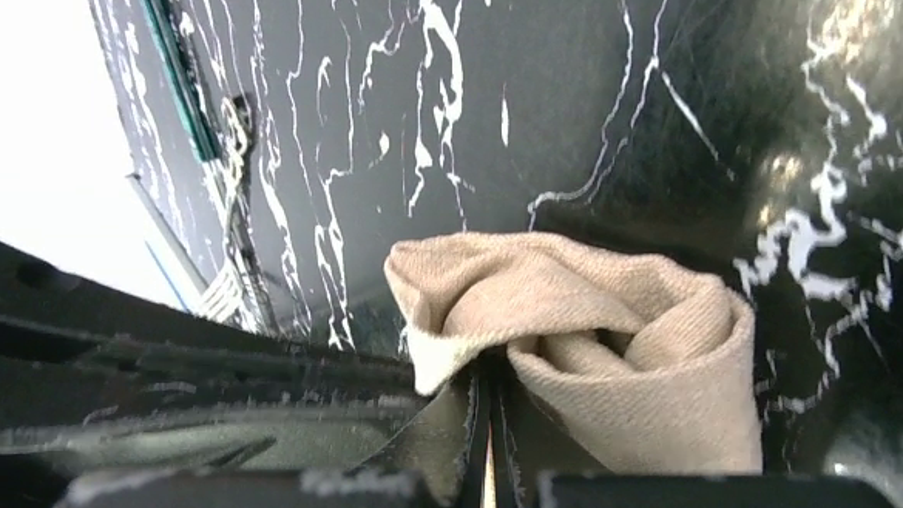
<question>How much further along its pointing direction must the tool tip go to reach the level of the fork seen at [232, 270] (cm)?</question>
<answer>17.7 cm</answer>
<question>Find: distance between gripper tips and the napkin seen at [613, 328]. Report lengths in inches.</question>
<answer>1.8 in</answer>
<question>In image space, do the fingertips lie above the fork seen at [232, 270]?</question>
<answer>no</answer>
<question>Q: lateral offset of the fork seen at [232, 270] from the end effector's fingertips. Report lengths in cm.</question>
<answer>16.8 cm left</answer>
